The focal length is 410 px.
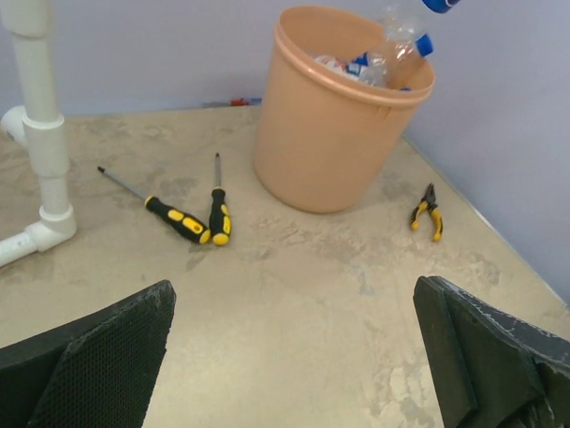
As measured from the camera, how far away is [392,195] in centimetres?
75.3

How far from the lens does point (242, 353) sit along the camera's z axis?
0.47 metres

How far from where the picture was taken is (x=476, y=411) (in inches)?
3.64

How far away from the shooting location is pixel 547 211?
2.350 feet

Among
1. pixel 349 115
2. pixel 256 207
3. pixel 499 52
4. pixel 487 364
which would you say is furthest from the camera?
pixel 499 52

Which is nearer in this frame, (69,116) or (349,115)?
(349,115)

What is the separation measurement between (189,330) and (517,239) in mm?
662

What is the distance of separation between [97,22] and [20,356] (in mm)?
650

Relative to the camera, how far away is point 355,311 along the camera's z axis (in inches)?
21.82

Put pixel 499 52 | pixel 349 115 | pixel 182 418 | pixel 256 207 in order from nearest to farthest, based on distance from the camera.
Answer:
pixel 182 418
pixel 349 115
pixel 256 207
pixel 499 52

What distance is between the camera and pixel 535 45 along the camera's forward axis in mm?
679

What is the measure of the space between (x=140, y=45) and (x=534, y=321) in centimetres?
78.2

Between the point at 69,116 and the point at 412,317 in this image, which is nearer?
the point at 412,317

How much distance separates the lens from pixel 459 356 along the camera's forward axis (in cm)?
10.4

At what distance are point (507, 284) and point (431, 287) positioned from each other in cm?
64.6

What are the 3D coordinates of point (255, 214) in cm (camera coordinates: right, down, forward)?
(-4.3, 0.2, 62.9)

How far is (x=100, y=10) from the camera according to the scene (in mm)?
602

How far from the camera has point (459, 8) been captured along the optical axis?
2.596 feet

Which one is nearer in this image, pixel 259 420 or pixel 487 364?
pixel 487 364

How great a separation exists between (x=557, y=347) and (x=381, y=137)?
1.618 feet

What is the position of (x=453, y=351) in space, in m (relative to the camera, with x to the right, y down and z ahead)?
(0.047, 0.038, 0.108)

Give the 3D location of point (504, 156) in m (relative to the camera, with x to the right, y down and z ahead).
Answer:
(0.440, -0.115, 0.771)

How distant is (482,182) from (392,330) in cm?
44.9
